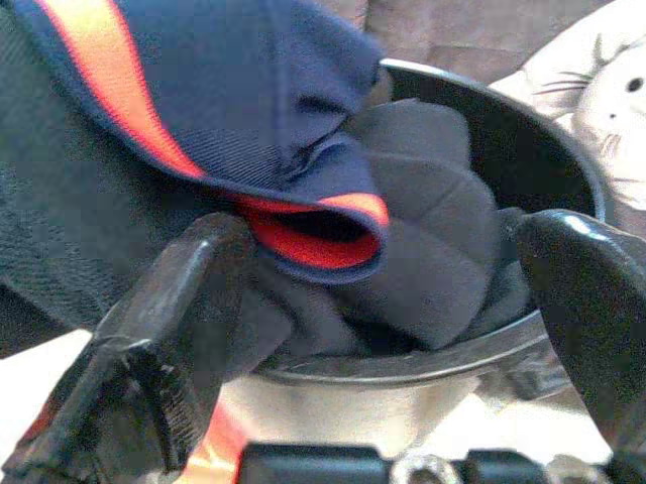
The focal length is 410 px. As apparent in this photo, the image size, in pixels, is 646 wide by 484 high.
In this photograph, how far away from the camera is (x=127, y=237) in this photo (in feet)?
0.302

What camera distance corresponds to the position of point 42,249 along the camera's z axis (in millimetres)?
82

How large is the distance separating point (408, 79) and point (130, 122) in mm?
303

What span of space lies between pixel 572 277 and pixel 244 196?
73 millimetres

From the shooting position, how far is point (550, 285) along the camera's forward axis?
90 millimetres

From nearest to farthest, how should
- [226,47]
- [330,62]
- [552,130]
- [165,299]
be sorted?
[165,299]
[226,47]
[330,62]
[552,130]

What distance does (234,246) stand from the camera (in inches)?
3.39

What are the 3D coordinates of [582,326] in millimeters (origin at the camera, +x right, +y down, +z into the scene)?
(51, 17, 80)

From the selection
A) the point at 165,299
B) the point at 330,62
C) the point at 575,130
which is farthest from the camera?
the point at 575,130

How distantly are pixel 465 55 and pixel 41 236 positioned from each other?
2.853 ft

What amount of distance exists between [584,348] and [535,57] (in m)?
0.837

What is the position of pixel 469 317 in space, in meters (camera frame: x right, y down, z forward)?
(0.050, 0.027, 0.142)

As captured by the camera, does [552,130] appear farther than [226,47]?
Yes

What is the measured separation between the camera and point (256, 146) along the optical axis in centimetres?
12.0

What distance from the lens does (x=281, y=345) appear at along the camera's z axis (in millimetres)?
127

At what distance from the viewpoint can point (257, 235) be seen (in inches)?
4.52

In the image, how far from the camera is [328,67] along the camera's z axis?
14.8 centimetres

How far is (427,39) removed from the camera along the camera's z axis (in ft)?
2.662

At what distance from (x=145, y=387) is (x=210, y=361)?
0.017 meters

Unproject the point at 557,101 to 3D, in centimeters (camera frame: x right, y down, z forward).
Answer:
(41.8, -24.7, 73.1)

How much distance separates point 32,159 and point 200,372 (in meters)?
0.054

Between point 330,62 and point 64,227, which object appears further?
point 330,62

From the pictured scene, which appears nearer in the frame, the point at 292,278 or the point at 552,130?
the point at 292,278
